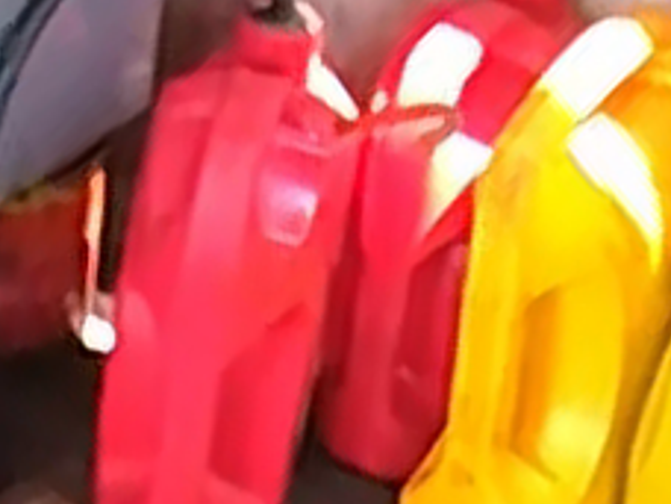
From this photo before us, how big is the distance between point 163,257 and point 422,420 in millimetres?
281

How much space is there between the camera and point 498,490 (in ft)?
3.837

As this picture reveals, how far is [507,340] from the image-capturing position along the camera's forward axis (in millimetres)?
1134

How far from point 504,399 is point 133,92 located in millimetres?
275

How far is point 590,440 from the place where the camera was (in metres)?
1.154

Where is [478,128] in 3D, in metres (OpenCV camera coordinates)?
(0.078, -0.069, 1.160)

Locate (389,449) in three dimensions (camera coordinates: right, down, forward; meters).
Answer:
(0.032, 0.119, 1.269)

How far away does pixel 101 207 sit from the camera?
1.258m

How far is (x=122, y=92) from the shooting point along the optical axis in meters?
1.194

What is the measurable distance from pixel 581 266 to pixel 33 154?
0.308 metres

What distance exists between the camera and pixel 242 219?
103.0cm

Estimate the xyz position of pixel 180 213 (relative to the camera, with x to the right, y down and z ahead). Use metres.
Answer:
(-0.078, -0.019, 1.043)

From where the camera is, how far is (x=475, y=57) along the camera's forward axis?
3.775 feet

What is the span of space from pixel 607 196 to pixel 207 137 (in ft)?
0.691

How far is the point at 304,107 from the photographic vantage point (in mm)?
1106

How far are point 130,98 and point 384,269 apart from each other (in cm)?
17.8

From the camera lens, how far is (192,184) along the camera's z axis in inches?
41.07

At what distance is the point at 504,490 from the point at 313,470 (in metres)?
0.136
